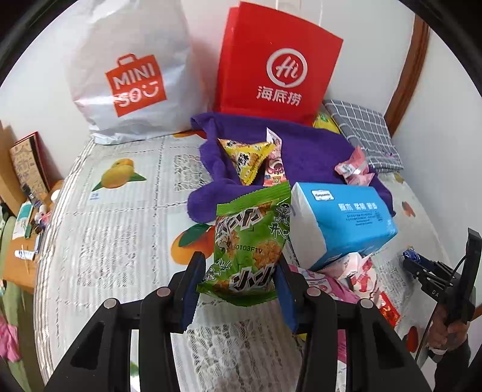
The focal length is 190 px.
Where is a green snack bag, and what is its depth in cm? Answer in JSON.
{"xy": [253, 223], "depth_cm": 10.5}
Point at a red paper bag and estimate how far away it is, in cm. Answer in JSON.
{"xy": [278, 60], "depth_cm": 24.9}
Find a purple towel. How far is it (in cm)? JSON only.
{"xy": [310, 153], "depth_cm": 35.2}
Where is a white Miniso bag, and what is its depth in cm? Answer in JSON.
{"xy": [133, 75], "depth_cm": 19.3}
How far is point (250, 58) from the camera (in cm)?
24.3
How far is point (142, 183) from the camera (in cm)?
23.0
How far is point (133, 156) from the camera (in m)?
0.26
